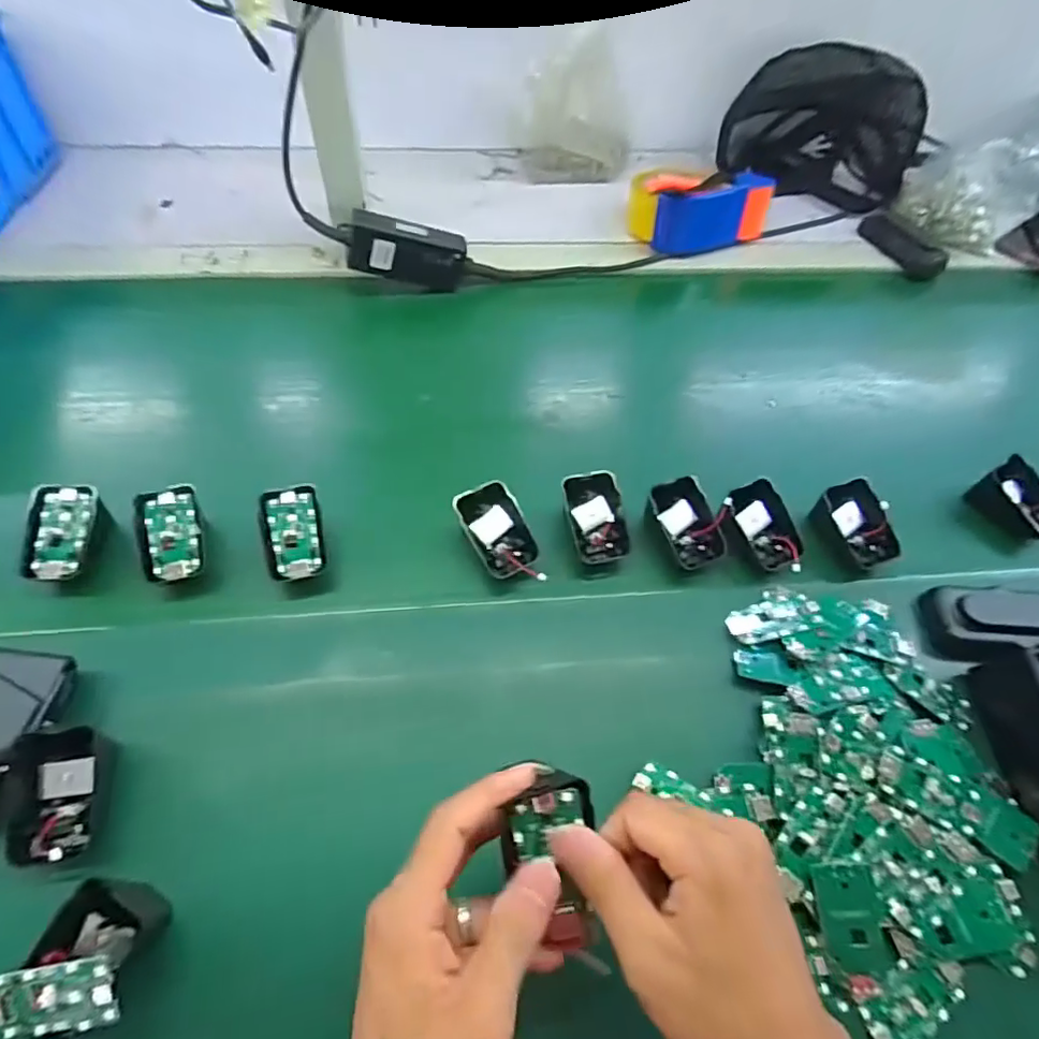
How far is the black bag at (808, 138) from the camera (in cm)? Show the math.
Edge pixels: (727, 110), (917, 154)
Physical size ≈ 24.7 cm
Size in the image = sqrt((917 - 727)^2 + (154 - 110)^2) = 195 px
Focal length ≈ 600 px
Depth = focal length * physical size / size in the image = 600 * 24.7 / 195 = 76.0 cm
